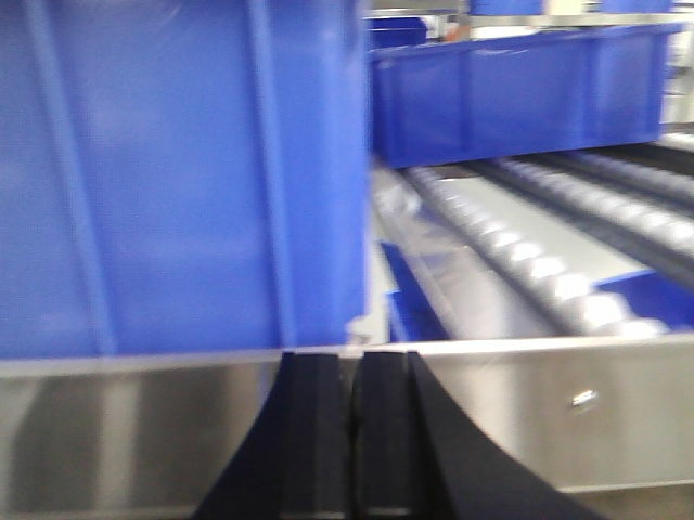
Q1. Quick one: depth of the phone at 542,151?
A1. I'd need a view that shows the phone, and this one doesn't.

Q2. Check whether the camera can see a blue bin. Reply YES or NO.
A2. YES

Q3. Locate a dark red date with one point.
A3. This photo doesn't show any dark red date.

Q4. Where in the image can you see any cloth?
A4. I'd need a view that shows the cloth, and this one doesn't.

